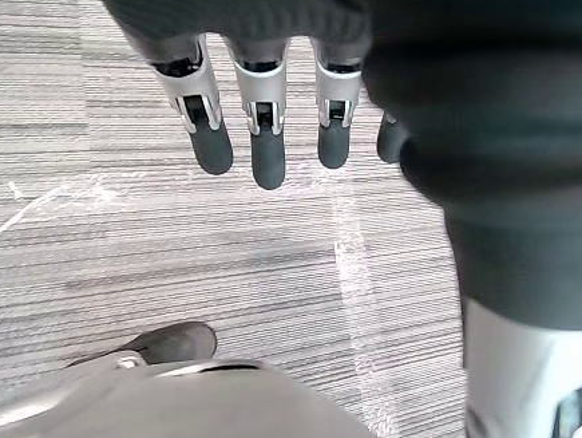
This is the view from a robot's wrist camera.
The point at (x=30, y=196) has a depth from the camera of 18.7 inches.
The point at (x=515, y=253) lies at roughly 1.8 inches from the camera.
The point at (x=398, y=289) lies at a distance from the point at (x=304, y=281) of about 5.7 inches.
The point at (x=367, y=235) lies at roughly 22.8 inches from the camera.
As far as I can tell, the point at (x=304, y=281) is 21.3 inches from the camera.
The depth at the point at (x=442, y=431) is 22.4 inches.
In camera coordinates, the point at (x=399, y=302) has a depth of 22.8 inches.
The point at (x=398, y=289) appears at a camera distance of 22.8 inches.
